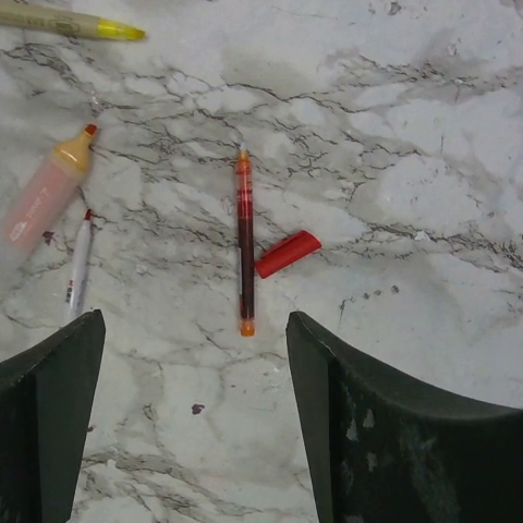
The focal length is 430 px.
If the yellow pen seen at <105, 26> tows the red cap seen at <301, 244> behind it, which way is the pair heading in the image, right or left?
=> left
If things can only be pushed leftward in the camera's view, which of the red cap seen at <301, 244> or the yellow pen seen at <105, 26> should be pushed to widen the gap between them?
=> the yellow pen
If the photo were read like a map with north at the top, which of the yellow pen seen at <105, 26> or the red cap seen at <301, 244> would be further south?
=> the red cap
